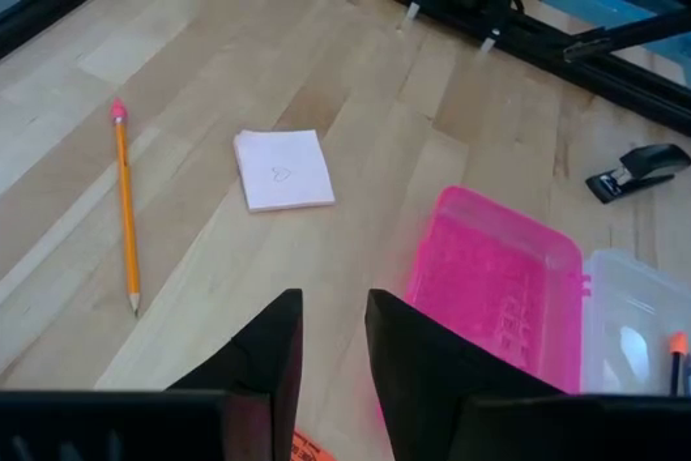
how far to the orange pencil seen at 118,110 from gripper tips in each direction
167 mm left, 36 mm up and 289 mm forward in the gripper frame.

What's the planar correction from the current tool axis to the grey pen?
Shift it 326 mm right and 167 mm down.

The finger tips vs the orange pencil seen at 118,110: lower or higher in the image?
The finger tips are lower in the image.

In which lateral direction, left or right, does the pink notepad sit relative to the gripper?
Easy: left.

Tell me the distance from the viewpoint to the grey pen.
Estimated at 357 mm.

